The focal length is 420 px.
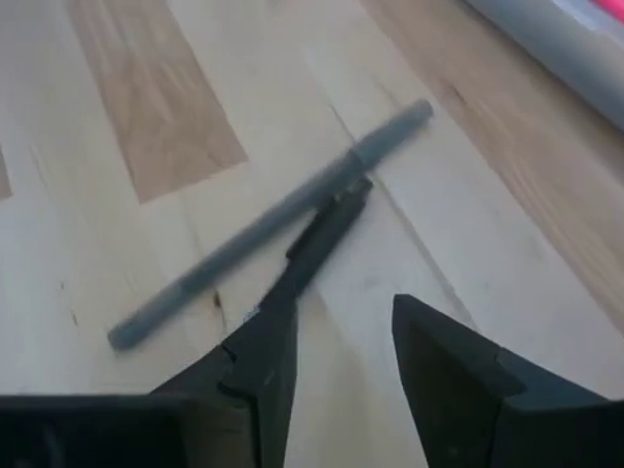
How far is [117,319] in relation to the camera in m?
0.144

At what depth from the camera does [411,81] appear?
0.631 feet

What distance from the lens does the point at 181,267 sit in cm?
15.2

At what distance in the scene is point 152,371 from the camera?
0.137m

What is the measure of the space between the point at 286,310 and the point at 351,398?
5.8 cm

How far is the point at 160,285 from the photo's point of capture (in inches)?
5.87

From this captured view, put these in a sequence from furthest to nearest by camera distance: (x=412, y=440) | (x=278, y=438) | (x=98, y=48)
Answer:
(x=98, y=48) → (x=412, y=440) → (x=278, y=438)

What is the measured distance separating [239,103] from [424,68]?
8.7cm

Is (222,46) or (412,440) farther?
(222,46)

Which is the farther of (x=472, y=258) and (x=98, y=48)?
(x=98, y=48)

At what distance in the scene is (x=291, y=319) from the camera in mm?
90

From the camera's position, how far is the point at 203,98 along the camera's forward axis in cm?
18.6

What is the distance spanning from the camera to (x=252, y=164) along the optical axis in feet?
0.562

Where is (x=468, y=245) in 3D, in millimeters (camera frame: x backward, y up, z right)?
(-158, -4, 59)

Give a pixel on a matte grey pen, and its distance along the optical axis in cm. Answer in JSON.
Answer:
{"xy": [267, 224], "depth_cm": 15.6}

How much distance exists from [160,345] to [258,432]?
9.2 centimetres

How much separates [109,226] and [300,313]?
8.0 centimetres

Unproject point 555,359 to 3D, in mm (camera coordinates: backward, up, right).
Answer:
(-141, -42, 82)
